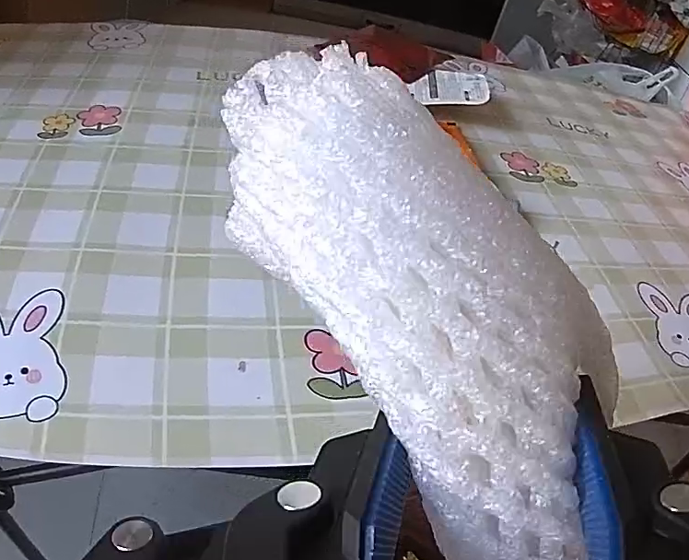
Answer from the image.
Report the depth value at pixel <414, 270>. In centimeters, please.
11.6 cm

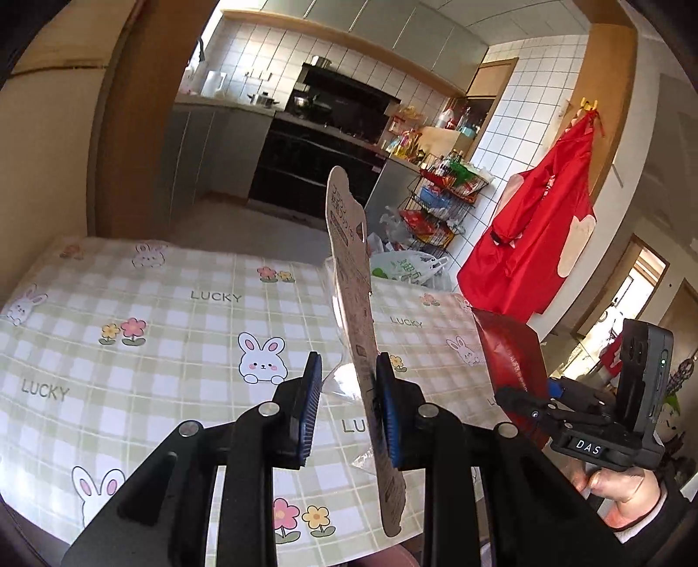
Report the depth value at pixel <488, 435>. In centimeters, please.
6.8 cm

